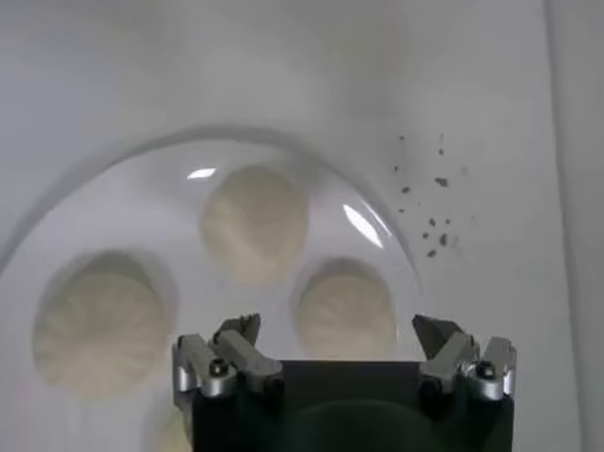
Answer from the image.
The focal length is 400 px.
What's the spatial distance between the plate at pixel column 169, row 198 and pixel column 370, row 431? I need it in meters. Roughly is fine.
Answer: 0.23m.
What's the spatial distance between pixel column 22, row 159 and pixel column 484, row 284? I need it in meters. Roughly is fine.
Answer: 0.40m.
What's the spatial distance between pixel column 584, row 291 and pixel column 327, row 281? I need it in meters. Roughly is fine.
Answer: 0.28m.
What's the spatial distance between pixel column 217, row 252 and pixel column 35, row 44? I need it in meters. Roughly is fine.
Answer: 0.20m.
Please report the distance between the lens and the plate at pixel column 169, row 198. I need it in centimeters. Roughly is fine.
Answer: 30cm.
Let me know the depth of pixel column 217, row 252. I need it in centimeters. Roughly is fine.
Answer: 30cm.
